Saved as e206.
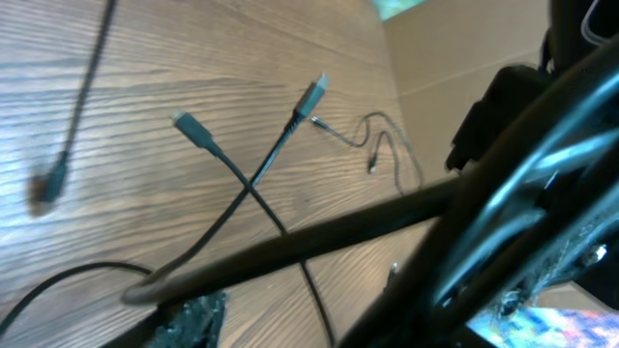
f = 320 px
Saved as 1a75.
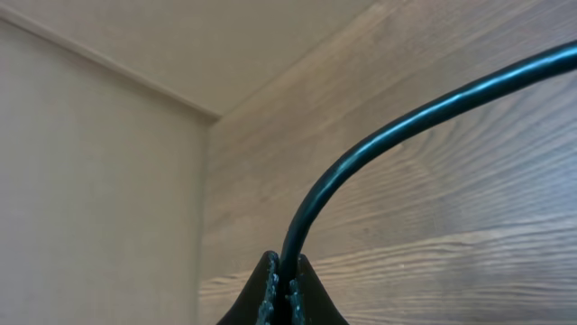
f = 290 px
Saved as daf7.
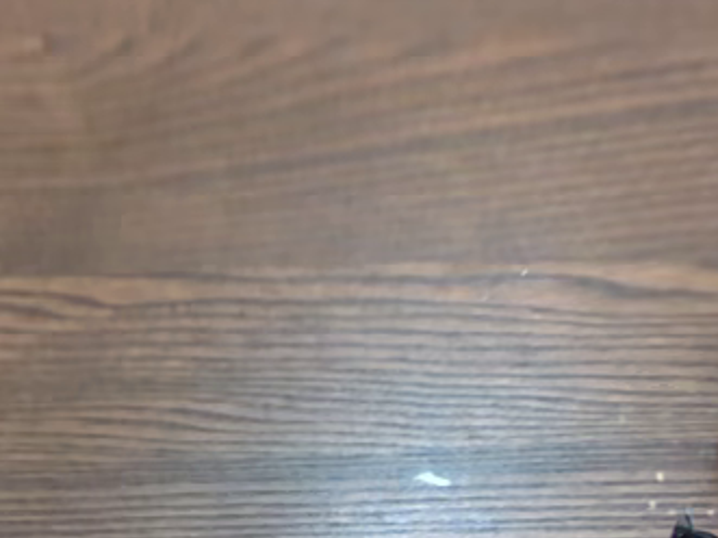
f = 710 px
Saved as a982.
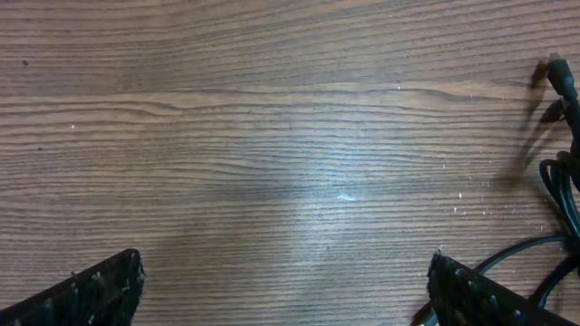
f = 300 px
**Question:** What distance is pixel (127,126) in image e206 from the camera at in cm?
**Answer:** 27.9 cm or so.

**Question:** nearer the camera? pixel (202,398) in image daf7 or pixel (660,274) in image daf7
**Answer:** I'd say pixel (202,398) in image daf7.

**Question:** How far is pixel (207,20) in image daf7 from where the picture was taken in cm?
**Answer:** I'd estimate 32.9 cm.

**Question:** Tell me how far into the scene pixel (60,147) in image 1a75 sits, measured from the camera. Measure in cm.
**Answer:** Close to 52.8 cm.

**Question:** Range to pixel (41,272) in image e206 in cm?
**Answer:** 21.7 cm from the camera.

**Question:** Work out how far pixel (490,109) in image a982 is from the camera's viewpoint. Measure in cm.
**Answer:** It's 21.5 cm away.

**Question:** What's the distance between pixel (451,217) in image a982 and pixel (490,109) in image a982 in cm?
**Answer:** 8.7 cm or so.

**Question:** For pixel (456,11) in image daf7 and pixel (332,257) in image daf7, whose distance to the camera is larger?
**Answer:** That would be pixel (456,11) in image daf7.

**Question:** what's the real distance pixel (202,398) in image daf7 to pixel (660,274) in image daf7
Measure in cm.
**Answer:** I'd say 18.3 cm.

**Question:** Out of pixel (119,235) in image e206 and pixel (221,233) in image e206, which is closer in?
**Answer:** Going with pixel (119,235) in image e206.

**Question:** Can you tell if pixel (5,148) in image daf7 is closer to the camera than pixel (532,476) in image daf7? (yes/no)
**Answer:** no

